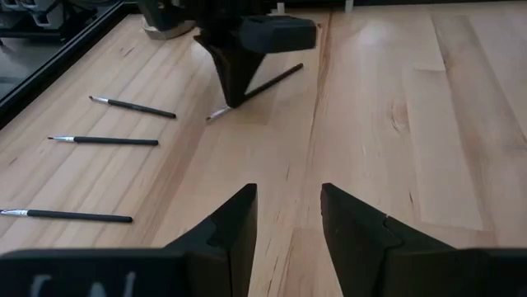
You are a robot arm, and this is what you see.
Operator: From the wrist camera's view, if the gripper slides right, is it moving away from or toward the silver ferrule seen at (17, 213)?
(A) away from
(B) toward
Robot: A
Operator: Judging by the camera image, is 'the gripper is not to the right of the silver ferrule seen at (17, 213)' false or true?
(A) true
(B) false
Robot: B
